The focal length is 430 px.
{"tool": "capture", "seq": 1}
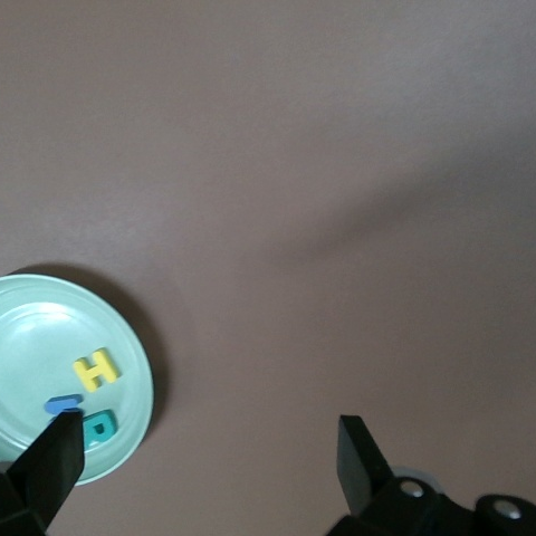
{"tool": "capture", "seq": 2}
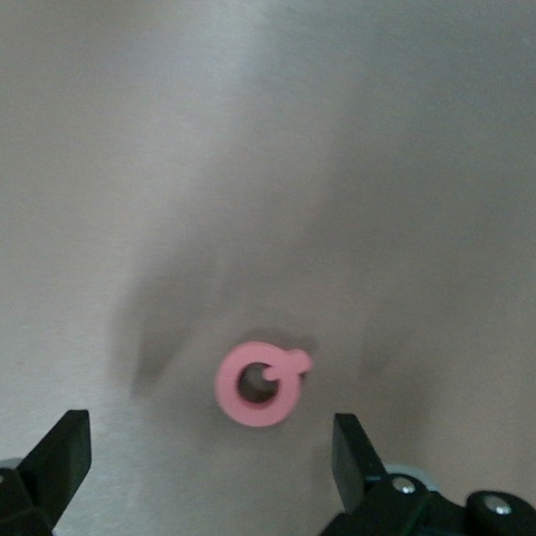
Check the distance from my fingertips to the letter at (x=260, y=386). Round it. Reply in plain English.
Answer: The distance from the fingertips to the letter at (x=260, y=386) is 0.03 metres.
